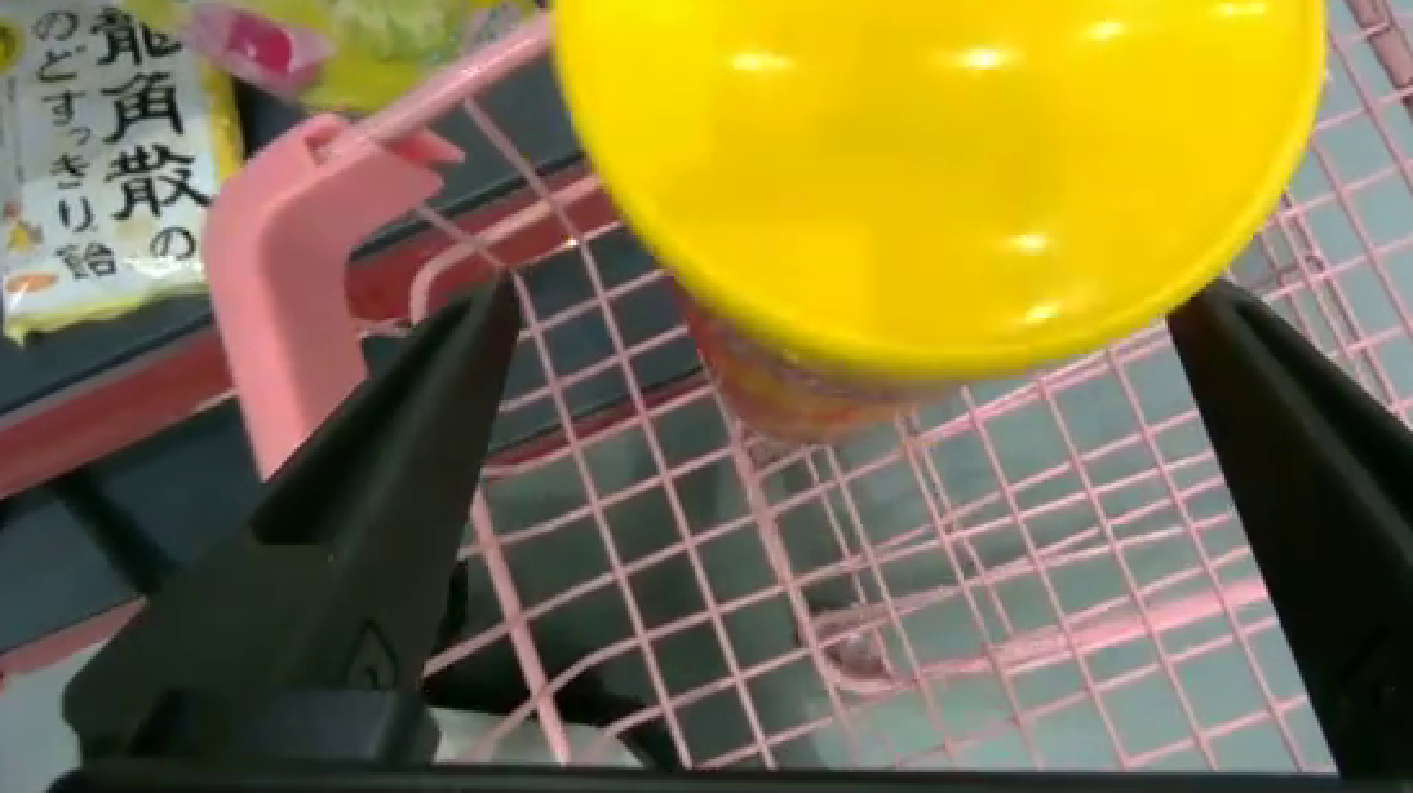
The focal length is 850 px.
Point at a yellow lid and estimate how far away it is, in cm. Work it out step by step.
Pixel: (941, 78)
Edges: (577, 121), (1310, 121)
Span in pixels = 1310 - 577 = 733 px
Real span: about 5.6 cm
Depth = focal length * real span / span in pixels = 850 * 5.6 / 733 = 6.5 cm
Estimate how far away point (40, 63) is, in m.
0.39
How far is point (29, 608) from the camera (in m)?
0.82
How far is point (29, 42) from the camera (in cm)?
39.5
